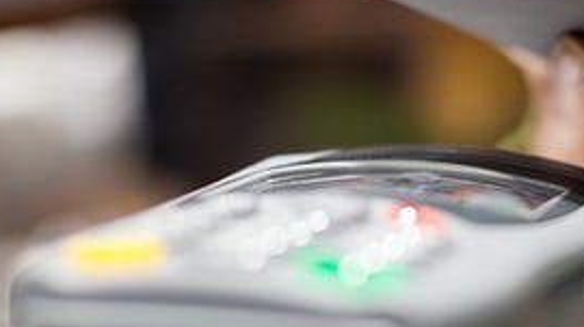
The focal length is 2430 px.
Does the camera see the yellow button on terminal at (115, 254) from a shorter distance than the smartphone?
a) Yes
b) No
Answer:
a
Is the payment terminal at (323, 302) in excess of 60 centimeters from the lens?
a) No
b) Yes
Answer:
a
Depth-wise, the point at (422, 291) or the point at (576, 105): which comes first?
a) the point at (576, 105)
b) the point at (422, 291)
Answer:
b
So how far is the yellow button on terminal at (115, 254) from the card reader keypad at (282, 237)?
a) 3 centimeters
b) 6 centimeters
Answer:
a
distance the payment terminal at (323, 302) and the smartphone at (580, 3)
a) 15 centimeters
b) 8 centimeters
Answer:
a
At what distance from the camera does the card reader keypad appear?
a) 70 centimeters
b) 45 centimeters
Answer:
b
From this vantage point, how far off is the point at (104, 325)?
a) 107 centimeters
b) 27 centimeters
c) 67 centimeters
d) 42 centimeters
Answer:
d
What distance is the point at (303, 310) from the camera at?
a) 41 centimeters
b) 19 centimeters
Answer:
a
